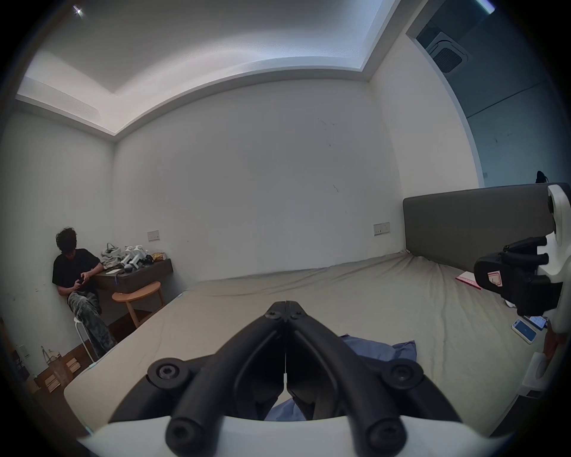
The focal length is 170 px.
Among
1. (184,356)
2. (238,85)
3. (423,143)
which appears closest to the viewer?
(184,356)

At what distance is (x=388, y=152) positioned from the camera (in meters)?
1.30

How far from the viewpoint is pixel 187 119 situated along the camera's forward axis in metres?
1.29

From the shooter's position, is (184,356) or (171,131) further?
(171,131)

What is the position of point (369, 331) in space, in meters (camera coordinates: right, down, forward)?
(0.321, 0.394, 0.525)

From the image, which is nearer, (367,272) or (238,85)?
(367,272)

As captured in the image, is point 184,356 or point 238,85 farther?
point 238,85

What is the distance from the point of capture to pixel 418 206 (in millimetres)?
1085

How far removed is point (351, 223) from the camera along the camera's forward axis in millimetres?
1352

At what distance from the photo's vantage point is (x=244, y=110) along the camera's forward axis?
1287mm

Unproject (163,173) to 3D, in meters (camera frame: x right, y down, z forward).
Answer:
(-1.208, -0.549, 1.325)

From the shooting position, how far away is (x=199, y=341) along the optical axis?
575 mm

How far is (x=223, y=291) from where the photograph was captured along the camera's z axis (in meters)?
1.13

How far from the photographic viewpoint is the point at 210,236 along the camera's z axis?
53.84 inches

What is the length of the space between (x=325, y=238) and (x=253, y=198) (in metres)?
0.68

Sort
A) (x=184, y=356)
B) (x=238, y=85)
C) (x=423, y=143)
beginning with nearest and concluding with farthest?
1. (x=184, y=356)
2. (x=423, y=143)
3. (x=238, y=85)

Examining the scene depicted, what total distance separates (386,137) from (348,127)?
0.40m

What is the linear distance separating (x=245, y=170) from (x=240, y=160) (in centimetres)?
10.3

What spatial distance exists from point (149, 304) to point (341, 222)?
1.77 m

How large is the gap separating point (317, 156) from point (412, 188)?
0.88 m

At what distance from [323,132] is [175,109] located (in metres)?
1.61

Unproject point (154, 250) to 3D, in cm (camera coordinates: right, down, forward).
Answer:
(-134.5, 21.6, 138.3)

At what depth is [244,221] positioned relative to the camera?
135.6cm
